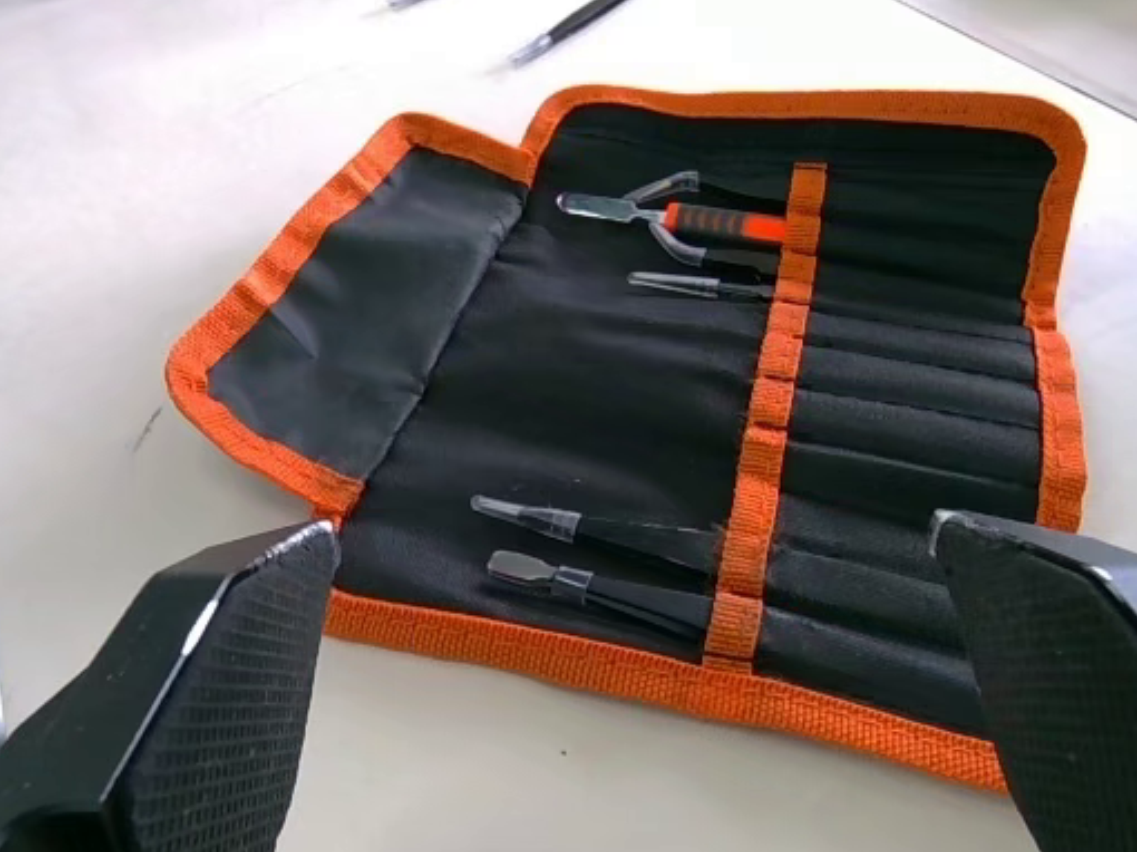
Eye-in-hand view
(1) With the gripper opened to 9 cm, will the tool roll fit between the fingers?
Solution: No
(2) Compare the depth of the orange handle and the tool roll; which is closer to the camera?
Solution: It's the tool roll.
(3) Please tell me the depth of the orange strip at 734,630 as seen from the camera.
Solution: The depth is 16.7 cm.
